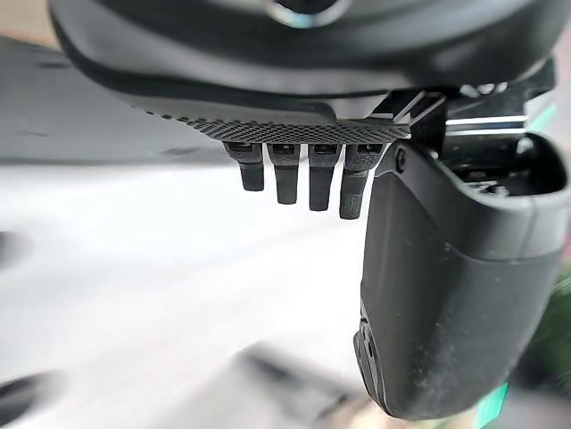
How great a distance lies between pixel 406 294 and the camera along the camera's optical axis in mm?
71

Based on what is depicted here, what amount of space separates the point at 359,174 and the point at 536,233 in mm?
97

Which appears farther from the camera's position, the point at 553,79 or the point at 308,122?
the point at 308,122

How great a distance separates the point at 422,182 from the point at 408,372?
5.4 centimetres

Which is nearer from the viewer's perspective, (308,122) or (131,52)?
(131,52)

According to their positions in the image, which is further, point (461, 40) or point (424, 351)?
point (424, 351)

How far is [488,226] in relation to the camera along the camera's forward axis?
0.155ft

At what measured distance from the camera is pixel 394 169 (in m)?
0.07

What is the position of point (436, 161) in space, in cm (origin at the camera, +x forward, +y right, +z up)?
(5.7, 2.9, 1.3)

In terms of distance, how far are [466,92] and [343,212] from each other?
111 mm

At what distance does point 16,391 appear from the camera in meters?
0.39

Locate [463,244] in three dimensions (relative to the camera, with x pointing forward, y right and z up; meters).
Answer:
(0.051, 0.031, -0.004)

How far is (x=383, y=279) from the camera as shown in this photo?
3.23 inches

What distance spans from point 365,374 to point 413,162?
0.09 m

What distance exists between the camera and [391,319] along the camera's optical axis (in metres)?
0.08

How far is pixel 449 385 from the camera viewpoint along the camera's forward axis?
7.2 cm

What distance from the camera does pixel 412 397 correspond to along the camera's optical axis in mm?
79

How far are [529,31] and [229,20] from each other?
0.04 metres

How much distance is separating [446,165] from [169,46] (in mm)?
56

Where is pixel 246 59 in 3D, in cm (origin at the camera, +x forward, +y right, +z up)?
(4.6, -0.9, 2.8)

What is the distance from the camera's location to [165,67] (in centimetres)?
4.7
